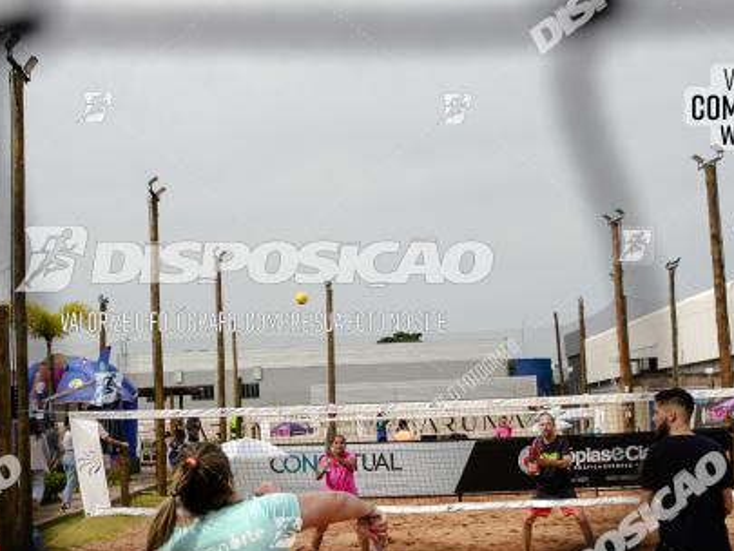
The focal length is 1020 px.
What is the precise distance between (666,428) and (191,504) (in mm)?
3465

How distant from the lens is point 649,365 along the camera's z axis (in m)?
67.3

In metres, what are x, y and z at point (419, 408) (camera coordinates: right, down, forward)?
(0.58, 1.53, 11.73)

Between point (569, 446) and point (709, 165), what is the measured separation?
11059 millimetres

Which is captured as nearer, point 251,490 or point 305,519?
point 305,519

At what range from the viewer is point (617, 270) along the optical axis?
21.6 m

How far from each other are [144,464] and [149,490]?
36.0 feet

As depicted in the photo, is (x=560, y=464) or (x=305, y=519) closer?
(x=305, y=519)

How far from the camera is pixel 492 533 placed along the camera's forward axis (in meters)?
14.6

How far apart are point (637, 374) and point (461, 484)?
4667 centimetres

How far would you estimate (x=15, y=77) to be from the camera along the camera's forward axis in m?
10.2

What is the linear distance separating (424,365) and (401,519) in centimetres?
4840

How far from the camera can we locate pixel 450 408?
12.3m

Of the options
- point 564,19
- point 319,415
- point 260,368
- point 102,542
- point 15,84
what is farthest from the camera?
point 260,368

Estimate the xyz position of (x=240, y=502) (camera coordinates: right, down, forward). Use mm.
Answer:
(-422, 753, 3331)

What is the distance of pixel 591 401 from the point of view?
1272 cm

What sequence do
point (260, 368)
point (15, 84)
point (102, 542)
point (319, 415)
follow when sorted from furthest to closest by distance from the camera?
point (260, 368) > point (102, 542) > point (319, 415) > point (15, 84)

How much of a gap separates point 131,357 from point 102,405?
43211 mm

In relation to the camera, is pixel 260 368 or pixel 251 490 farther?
pixel 260 368

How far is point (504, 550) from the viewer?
1285 cm

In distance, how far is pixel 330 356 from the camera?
129 feet

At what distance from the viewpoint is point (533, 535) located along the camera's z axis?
564 inches

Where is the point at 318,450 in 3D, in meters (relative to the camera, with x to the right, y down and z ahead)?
(-0.71, 2.49, 14.42)
